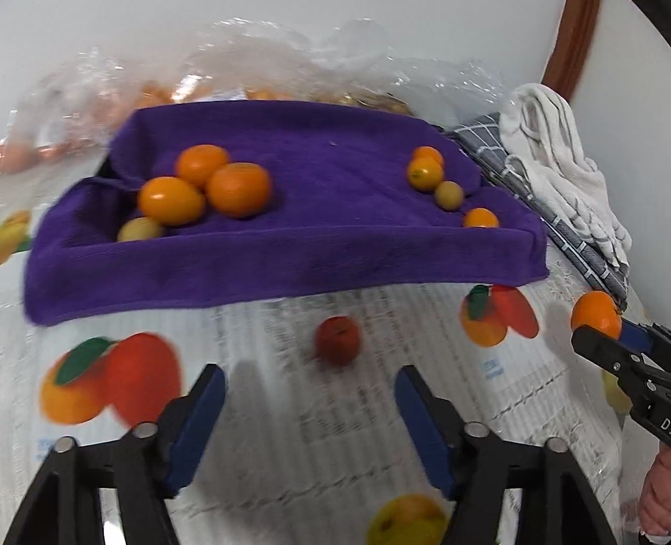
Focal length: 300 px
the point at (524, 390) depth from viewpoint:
15.7 centimetres
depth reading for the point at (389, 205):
23.8 centimetres
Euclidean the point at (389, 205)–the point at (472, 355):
13.2 centimetres
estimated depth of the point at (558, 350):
18.7 centimetres
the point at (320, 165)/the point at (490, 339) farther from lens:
The point at (320, 165)
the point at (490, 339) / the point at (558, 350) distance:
7.9 centimetres
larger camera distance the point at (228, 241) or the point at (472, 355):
The point at (472, 355)
